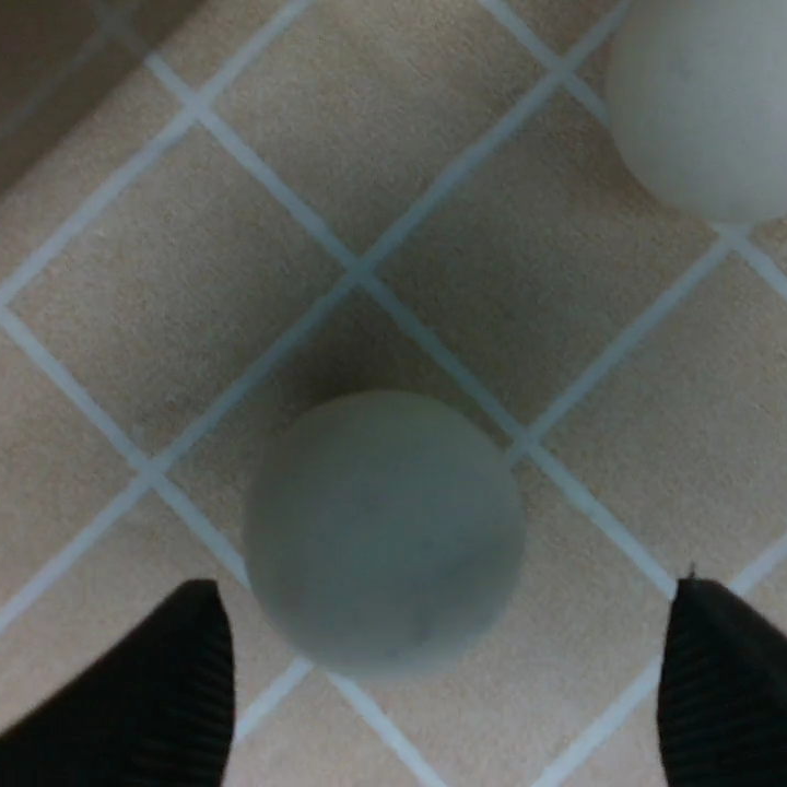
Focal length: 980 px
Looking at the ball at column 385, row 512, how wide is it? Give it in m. 0.036 m.
